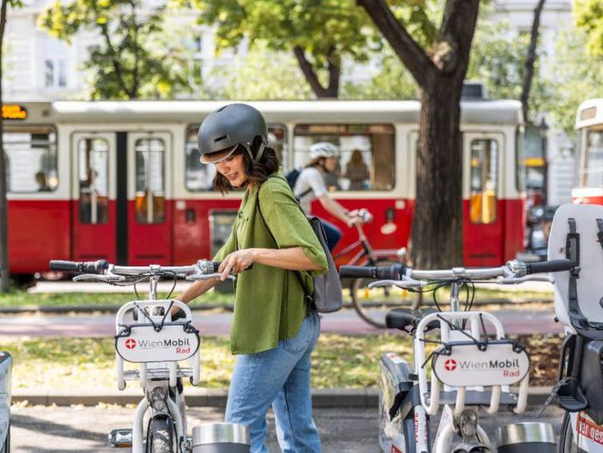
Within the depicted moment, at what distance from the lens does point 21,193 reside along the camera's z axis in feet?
58.1

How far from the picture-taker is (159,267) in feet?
14.3

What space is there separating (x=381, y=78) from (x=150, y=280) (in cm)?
3448

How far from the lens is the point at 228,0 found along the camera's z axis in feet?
77.6

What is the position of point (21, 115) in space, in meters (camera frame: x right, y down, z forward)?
(-4.32, -1.70, 17.45)

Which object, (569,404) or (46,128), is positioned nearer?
(569,404)

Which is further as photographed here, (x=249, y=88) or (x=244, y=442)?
(x=249, y=88)

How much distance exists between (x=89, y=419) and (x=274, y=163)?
13.2 feet

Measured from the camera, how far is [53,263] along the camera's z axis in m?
4.46

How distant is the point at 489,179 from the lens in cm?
1809

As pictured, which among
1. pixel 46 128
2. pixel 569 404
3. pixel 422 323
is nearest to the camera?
pixel 422 323

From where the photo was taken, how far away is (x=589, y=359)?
5.01 m

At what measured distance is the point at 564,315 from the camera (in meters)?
5.37

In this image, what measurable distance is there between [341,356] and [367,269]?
549cm

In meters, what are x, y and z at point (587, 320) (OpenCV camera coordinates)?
(1.33, 0.44, 5.31)

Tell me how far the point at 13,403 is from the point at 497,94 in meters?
35.9

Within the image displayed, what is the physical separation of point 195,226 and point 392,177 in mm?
3177

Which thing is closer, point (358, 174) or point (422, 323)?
point (422, 323)

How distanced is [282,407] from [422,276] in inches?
31.8

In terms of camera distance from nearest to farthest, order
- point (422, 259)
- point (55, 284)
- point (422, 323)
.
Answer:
point (422, 323)
point (422, 259)
point (55, 284)

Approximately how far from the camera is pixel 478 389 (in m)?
3.99

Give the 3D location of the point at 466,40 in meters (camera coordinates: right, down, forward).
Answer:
(1.93, -2.18, 13.35)

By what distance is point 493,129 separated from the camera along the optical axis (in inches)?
707
